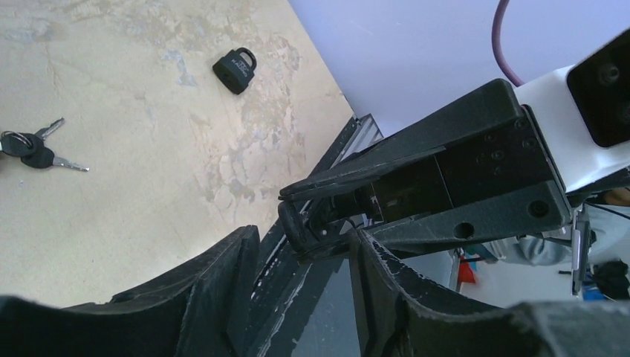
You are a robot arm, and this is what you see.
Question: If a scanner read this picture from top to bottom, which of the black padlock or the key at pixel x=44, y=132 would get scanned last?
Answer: the key

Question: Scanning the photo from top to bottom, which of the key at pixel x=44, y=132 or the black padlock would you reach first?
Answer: the black padlock

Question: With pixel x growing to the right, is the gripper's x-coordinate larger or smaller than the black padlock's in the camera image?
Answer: larger

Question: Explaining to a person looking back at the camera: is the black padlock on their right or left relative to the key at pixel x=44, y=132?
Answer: left

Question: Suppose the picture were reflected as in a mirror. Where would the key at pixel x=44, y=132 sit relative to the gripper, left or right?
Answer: right

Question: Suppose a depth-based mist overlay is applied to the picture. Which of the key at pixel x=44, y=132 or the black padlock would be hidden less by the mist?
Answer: the key

